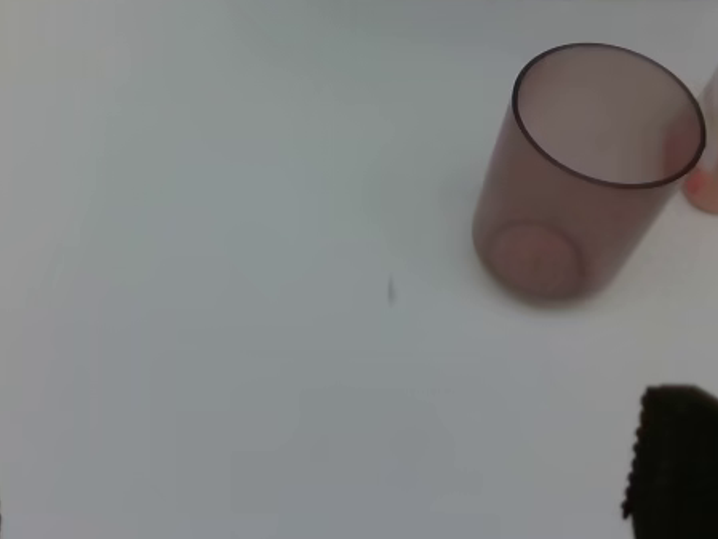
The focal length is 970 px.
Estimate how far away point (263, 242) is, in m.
0.451
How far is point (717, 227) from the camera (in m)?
0.467
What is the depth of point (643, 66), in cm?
38.3
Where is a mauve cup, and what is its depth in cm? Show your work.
Location: (603, 131)
Edge pixels: (552, 298), (630, 51)
Size in pixels = sqrt((630 - 552)^2 + (298 - 51)^2) = 259 px
Physical size ≈ 11.0 cm
Distance from the camera = focal length * physical size / size in pixels = 970 * 11.0 / 259 = 41.2 cm
